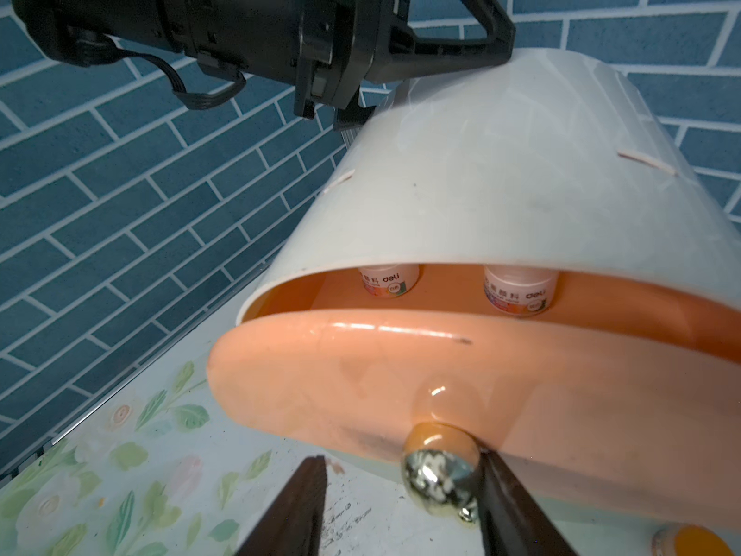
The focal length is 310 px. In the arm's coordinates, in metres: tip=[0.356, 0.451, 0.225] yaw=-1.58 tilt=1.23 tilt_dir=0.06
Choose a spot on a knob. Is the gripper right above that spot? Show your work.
Knob: pixel (442, 473)
Spot straight below the gripper: (449, 554)
Gap right in the picture ~ 0.016 m (measured parallel to the ground, though from here the point appears left of the landing spot)
Gap up in the picture ~ -0.006 m (measured parallel to the ground, though from here the point appears above the landing spot)
Picture right, in the arm's axes = (cos(yaw), sin(yaw)) = (cos(-1.58), sin(-1.58)) = (-0.009, -1.000)
Picture up, in the arm's axes = (-sin(yaw), cos(yaw)) = (1.000, -0.009)
Move = gap right * picture right + gap up * picture up = 0.016 * (-0.009, -1.000) + (-0.006) * (1.000, -0.009) = (-0.006, -0.016) m
Target = tip + move = (0.356, 0.451) + (-0.006, -0.016) = (0.350, 0.435) m
Distance to move = sqrt((-0.006)**2 + (-0.016)**2) = 0.017 m
Lined up (within 0.02 m)? 0.017 < 0.02, so yes
